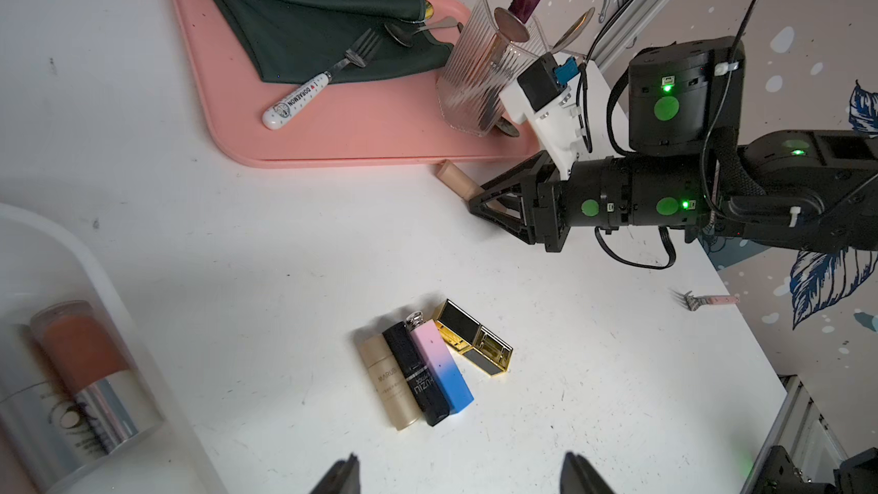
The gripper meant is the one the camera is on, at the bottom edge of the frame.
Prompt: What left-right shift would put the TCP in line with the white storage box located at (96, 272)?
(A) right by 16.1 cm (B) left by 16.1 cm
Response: (B)

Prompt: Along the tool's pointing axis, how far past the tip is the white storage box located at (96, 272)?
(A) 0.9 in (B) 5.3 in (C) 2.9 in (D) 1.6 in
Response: (C)

